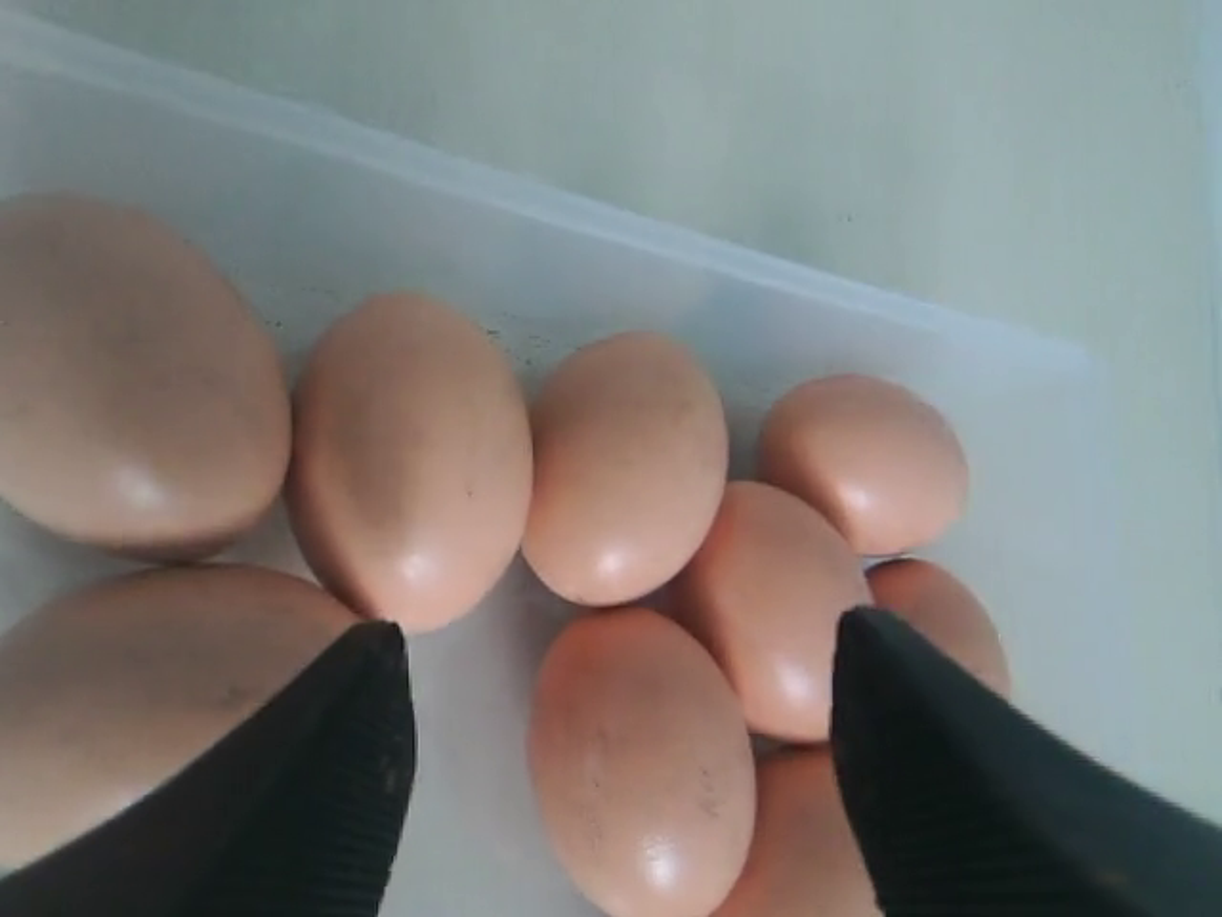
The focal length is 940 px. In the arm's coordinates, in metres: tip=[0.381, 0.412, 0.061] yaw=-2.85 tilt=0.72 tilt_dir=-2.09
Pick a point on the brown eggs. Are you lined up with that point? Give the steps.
Brown eggs: at (409, 461)
Going straight down, the gripper lands at: (460, 644)
Error right in the image ≈ -0.015 m
Error up in the image ≈ 0.030 m
Image right, in the arm's axes = (cos(yaw), sin(yaw)) = (cos(-2.85), sin(-2.85)) = (-0.958, -0.287)
Image up, in the arm's axes = (-sin(yaw), cos(yaw)) = (0.287, -0.958)
Move = error right * image right + error up * image up = -0.015 * (-0.958, -0.287) + 0.030 * (0.287, -0.958) = (0.023, -0.024) m
Target = tip + move = (0.381, 0.412) + (0.023, -0.024) = (0.404, 0.388) m
Distance to move = sqrt(0.023^2 + (-0.024)^2) = 0.033 m
Lined up (within 0.02 m)? 0.033 >= 0.02, so no
